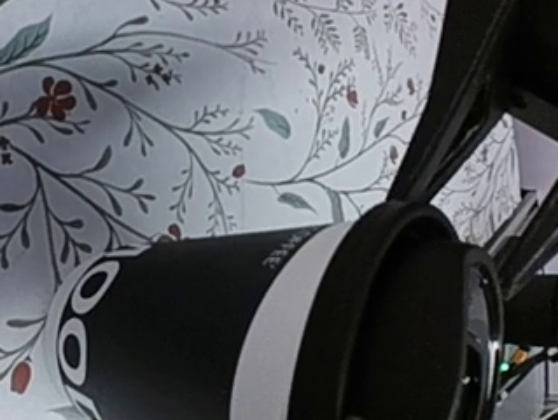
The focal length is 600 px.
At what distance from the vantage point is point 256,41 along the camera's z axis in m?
0.265

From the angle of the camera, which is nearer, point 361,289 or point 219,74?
point 361,289

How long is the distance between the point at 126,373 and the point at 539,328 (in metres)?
0.398

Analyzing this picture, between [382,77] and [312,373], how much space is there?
0.932 feet

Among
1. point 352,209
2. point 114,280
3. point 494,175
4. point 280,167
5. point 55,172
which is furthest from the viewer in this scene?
point 494,175

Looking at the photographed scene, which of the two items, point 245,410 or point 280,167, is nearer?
point 245,410

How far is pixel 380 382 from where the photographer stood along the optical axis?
0.353 feet

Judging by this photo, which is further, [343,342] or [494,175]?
[494,175]

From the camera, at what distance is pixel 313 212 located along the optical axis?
29.8 centimetres

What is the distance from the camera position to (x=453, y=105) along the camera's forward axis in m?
0.168

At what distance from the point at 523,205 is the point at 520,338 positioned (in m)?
0.202

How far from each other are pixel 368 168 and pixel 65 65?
0.200 meters

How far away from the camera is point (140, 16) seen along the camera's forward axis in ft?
0.696

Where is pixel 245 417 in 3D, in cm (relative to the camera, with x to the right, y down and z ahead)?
(-0.6, 4.0, 11.1)

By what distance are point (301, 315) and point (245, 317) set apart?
15 mm

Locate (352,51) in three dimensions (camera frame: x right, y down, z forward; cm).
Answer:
(4.3, -9.0, 33.3)

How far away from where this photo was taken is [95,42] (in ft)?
0.642

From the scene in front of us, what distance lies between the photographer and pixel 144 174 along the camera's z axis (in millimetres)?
213

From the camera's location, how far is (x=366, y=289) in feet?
0.364

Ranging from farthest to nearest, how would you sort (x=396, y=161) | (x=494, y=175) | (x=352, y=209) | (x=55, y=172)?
(x=494, y=175), (x=396, y=161), (x=352, y=209), (x=55, y=172)

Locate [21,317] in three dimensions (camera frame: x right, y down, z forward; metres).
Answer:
(-0.080, 0.035, 0.174)

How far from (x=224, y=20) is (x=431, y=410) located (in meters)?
0.192

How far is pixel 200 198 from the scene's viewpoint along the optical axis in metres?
0.237
